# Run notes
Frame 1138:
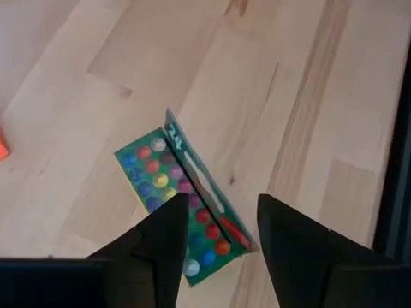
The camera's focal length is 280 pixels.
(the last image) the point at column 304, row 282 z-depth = 6.9 cm
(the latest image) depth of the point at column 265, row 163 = 24.2 cm
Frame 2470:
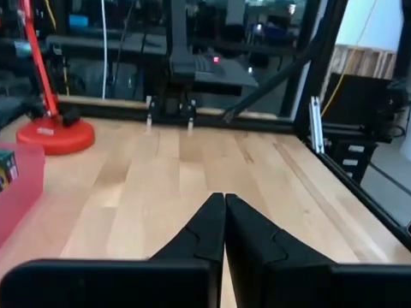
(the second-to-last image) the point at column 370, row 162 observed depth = 25.2 cm
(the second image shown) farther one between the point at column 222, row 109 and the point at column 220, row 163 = the point at column 222, row 109
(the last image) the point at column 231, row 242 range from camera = 8.7 cm
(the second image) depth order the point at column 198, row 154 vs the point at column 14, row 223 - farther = the point at column 198, row 154
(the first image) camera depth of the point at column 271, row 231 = 9.0 cm
